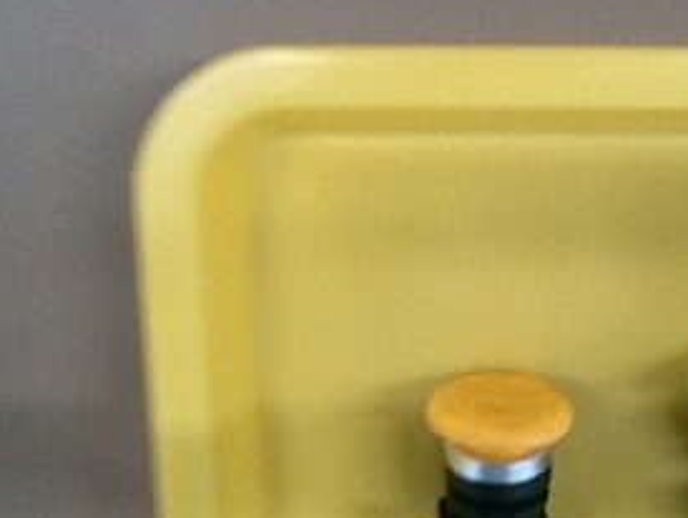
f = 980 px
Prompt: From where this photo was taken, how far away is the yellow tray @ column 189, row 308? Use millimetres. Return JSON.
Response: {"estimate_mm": 246}

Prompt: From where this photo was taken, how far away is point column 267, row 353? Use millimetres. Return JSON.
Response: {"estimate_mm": 272}

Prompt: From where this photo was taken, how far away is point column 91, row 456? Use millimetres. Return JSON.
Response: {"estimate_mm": 286}

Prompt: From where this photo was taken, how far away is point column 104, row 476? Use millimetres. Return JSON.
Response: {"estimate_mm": 287}

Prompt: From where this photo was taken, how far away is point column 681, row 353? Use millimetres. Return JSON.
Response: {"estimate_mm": 266}

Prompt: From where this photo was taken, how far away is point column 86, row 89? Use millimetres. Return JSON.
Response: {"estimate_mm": 259}

